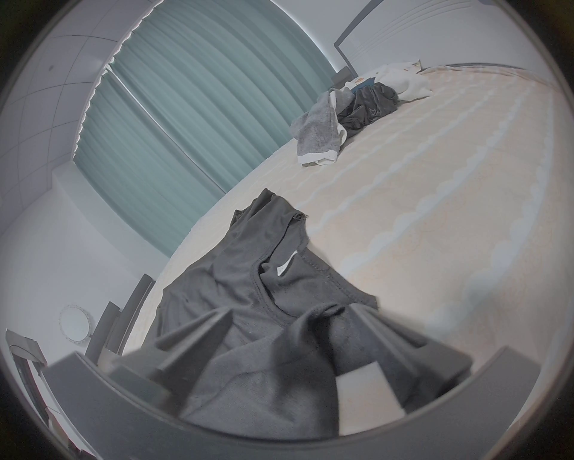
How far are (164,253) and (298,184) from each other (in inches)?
110.13

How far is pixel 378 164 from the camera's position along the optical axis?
0.633 feet

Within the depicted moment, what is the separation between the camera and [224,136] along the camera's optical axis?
1357 millimetres

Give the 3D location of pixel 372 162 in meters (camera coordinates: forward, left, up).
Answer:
(0.203, -0.129, 0.101)

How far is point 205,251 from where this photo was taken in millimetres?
462

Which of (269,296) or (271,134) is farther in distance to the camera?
(271,134)

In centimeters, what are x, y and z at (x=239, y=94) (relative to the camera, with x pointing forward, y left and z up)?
(113.5, 44.9, 128.2)

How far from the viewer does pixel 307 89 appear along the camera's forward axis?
3.870ft

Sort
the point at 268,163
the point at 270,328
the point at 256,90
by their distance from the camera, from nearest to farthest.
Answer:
the point at 270,328
the point at 268,163
the point at 256,90

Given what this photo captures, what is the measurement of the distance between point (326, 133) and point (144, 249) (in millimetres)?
2861

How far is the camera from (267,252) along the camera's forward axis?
0.696 ft

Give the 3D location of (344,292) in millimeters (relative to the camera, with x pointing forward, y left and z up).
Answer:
(109, -44, -47)

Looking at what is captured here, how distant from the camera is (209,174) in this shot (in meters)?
1.564

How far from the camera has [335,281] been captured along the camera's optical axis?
12.1cm

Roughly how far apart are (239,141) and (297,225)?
5.149ft

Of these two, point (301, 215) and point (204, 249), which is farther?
point (204, 249)

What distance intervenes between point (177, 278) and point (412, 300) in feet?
2.029

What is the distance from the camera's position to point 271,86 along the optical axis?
3.716 ft

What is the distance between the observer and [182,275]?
1.436ft

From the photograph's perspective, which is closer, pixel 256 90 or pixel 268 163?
pixel 268 163

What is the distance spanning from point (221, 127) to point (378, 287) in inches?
69.05

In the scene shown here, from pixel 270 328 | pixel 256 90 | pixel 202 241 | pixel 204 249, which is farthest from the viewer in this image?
pixel 256 90

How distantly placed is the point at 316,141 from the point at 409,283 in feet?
1.111
